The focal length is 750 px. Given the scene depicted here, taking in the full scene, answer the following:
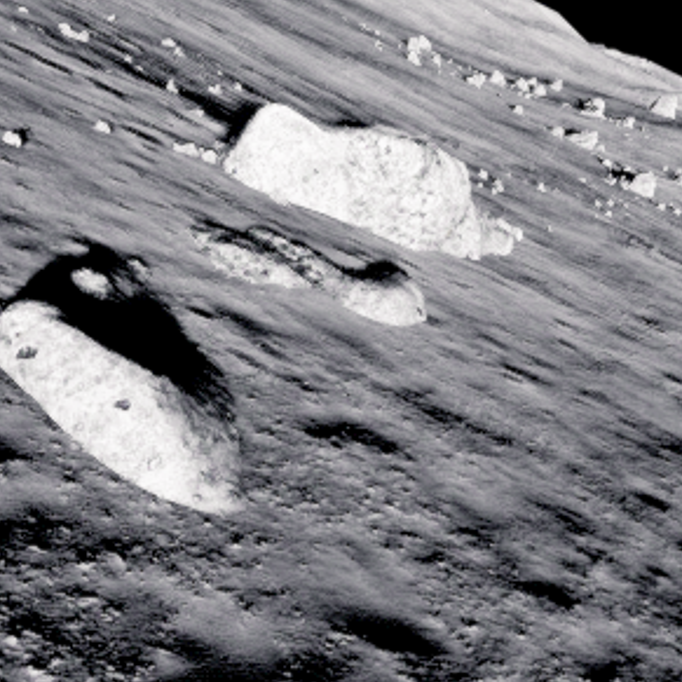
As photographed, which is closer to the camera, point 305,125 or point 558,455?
point 558,455

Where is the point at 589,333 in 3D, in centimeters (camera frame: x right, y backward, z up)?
(625, -1823, 14)

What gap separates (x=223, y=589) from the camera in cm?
623

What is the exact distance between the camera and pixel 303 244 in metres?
14.5

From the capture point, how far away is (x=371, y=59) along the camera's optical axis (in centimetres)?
4746

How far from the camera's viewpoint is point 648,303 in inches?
934

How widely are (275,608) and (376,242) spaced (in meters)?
11.5

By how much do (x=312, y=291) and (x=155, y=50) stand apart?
567 inches

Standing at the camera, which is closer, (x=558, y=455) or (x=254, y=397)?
(x=254, y=397)

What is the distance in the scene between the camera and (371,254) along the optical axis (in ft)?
52.2

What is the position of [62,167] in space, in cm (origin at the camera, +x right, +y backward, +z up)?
(-439, -1289, 272)

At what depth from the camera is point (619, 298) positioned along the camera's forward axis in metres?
22.8

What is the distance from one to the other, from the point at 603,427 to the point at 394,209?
688 cm

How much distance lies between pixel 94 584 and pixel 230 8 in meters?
37.9

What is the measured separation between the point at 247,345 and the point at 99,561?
455cm

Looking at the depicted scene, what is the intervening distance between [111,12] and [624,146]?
52680 mm

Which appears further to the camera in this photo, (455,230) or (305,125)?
(455,230)

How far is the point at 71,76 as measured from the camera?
57.8 feet

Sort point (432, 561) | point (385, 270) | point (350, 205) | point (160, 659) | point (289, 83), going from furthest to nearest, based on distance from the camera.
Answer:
point (289, 83), point (350, 205), point (385, 270), point (432, 561), point (160, 659)

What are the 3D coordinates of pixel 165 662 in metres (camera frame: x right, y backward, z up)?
(-1.25, -5.40, -2.34)

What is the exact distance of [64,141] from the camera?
1394 cm

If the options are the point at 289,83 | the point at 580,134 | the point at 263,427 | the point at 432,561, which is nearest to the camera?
the point at 432,561

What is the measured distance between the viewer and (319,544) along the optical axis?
7.19 m
